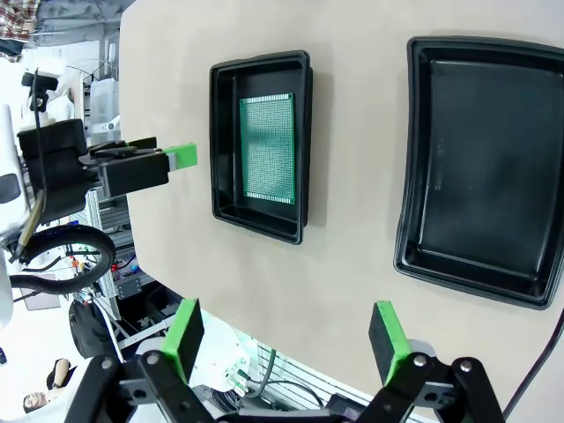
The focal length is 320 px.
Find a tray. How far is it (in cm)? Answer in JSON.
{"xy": [480, 233], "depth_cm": 22.5}
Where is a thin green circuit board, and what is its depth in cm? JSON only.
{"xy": [267, 115], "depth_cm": 34.0}
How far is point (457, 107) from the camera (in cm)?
21.3
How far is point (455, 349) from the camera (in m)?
0.259
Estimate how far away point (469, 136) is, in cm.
21.3
